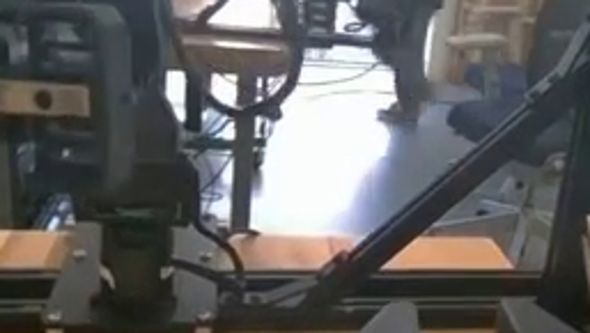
Which is further off, the point at (356, 322) or the point at (58, 118)? Answer in JSON. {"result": "point at (356, 322)"}
Which is further off, the point at (214, 276) or the point at (255, 256)? Answer in JSON. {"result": "point at (255, 256)"}
Which is further off, the point at (338, 106) or the point at (519, 331)? Answer in JSON. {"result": "point at (338, 106)"}
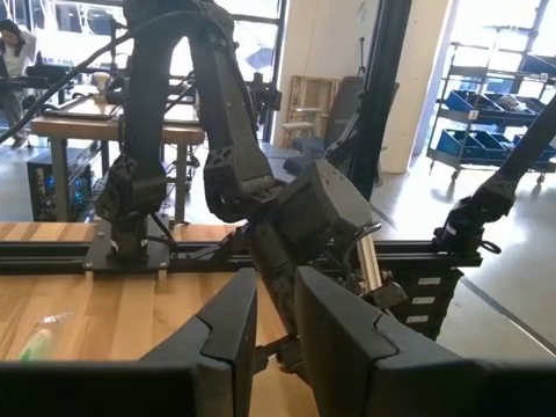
Which is further off, the point at (488, 156) or the point at (1, 213)? Answer in JSON. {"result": "point at (488, 156)"}
Which is further off, the point at (439, 103) or the point at (370, 366)? Answer in JSON. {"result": "point at (439, 103)"}
Which is further off, the point at (353, 143) or the point at (452, 159)? Answer in JSON. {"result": "point at (452, 159)"}
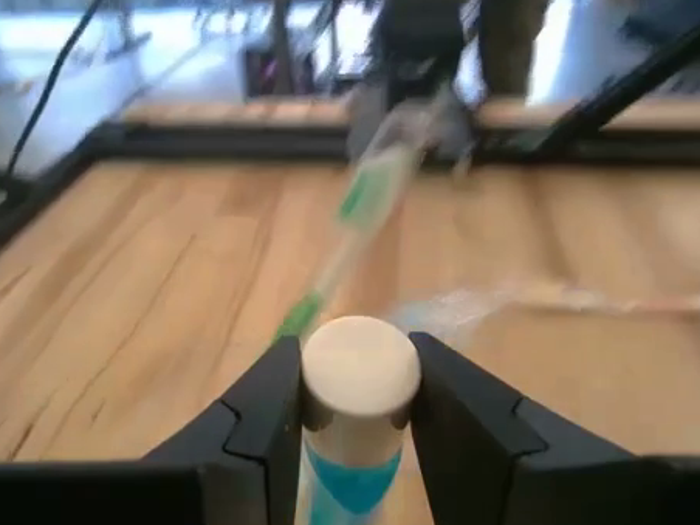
Which is further off, the point at (53, 304) or the point at (375, 61)? Answer in JSON. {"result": "point at (375, 61)"}
Which is further off, the point at (497, 237) or the point at (257, 75)? Answer in JSON. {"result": "point at (257, 75)"}
Which is further off, the point at (395, 214) or the point at (155, 81)? Answer in JSON. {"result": "point at (155, 81)"}
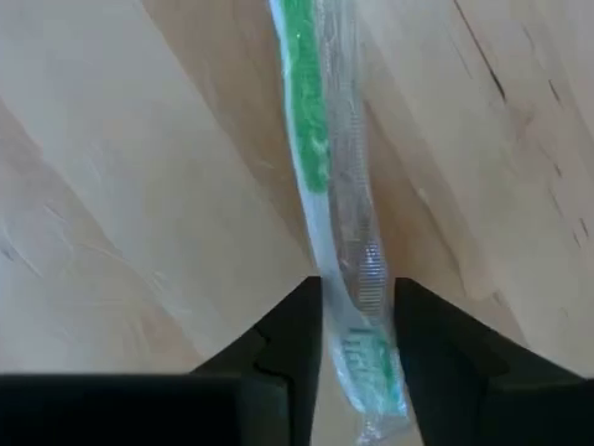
Which is further off, the point at (47, 63) or the point at (42, 362)? Answer in JSON. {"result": "point at (42, 362)"}
